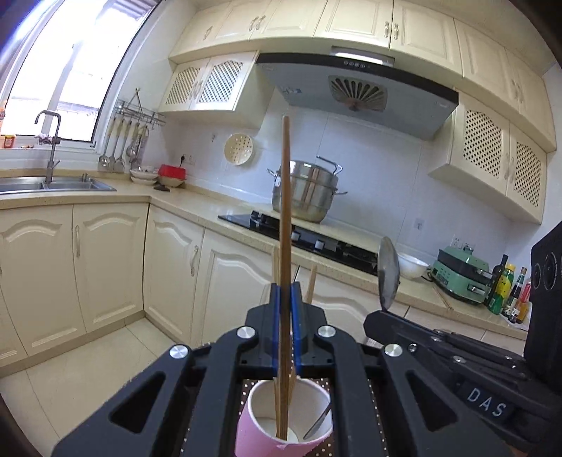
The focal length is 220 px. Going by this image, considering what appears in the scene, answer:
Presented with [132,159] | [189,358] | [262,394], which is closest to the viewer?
[189,358]

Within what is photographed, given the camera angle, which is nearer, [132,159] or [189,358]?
[189,358]

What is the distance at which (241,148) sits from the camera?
134.1 cm

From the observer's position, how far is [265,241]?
2.499 feet

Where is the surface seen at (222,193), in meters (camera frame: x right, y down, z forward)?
(-0.421, -0.290, 1.462)

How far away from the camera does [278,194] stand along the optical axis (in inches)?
36.75

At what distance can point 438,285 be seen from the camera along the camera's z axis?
783 millimetres

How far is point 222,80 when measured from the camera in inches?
40.77

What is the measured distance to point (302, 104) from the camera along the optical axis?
3.847ft

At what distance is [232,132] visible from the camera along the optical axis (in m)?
1.39

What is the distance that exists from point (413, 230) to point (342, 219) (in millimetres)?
428

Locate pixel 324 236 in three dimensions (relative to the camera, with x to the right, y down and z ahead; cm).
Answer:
(16.3, 0.4, 84.0)

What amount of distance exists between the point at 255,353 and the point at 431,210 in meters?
1.30

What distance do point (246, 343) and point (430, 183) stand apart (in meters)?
1.31

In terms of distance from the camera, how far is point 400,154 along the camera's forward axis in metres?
1.05

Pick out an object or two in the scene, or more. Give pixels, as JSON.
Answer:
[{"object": "brown chopstick", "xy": [285, 197]}, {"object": "pink cup", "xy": [253, 435]}]

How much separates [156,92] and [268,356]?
70.43 inches
